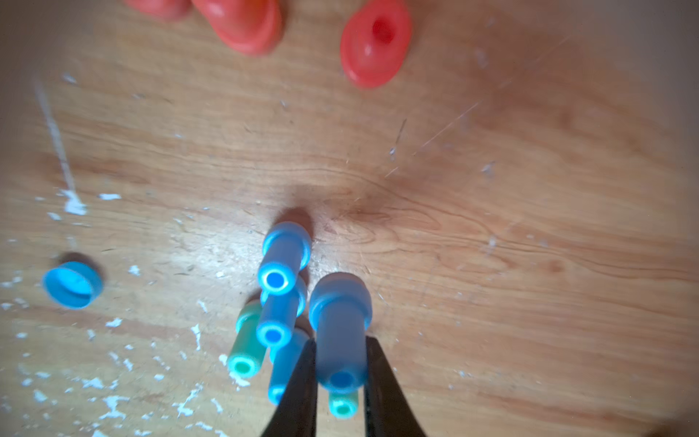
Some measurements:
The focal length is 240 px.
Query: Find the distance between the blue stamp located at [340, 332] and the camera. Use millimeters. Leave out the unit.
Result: 83
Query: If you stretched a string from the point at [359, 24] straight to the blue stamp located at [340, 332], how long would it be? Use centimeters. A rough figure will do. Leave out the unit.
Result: 9
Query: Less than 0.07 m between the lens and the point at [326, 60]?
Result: no
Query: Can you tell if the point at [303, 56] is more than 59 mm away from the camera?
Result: yes
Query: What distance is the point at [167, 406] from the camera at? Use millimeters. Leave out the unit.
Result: 188
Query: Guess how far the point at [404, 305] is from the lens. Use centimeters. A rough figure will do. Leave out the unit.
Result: 16
